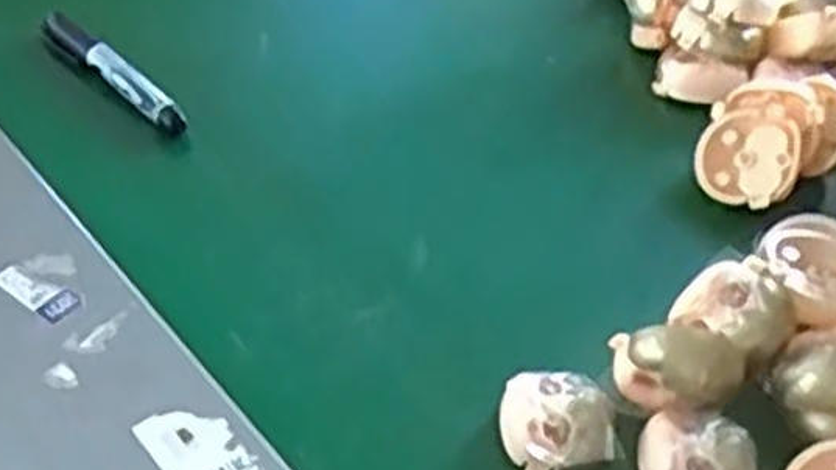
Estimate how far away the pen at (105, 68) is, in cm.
65.3
